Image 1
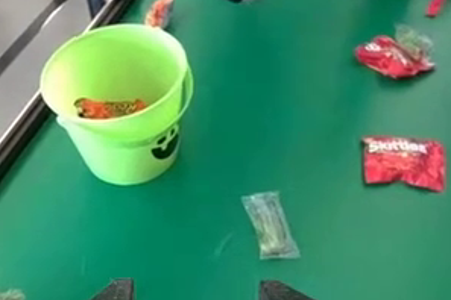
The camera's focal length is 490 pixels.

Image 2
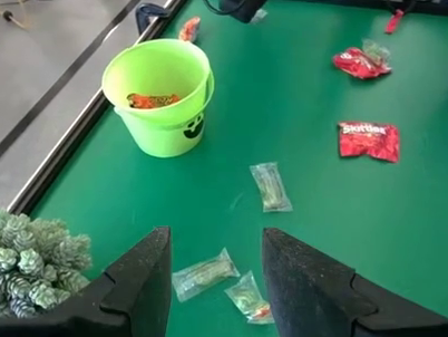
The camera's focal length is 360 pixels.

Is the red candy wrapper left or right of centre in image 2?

right

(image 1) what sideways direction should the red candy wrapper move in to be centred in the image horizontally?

left

